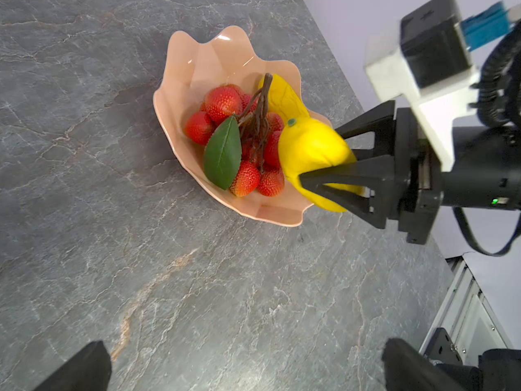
sideways alignment to the peach fruit bowl at (212, 64) (cm; use signs: + is right): -3.0
forward reach from fingertips to the glossy yellow ribbed oblong fruit at (313, 148) (cm): 15.3
the glossy yellow ribbed oblong fruit at (313, 148) offset from gripper (L/R) (cm; use signs: + is right): 6.2
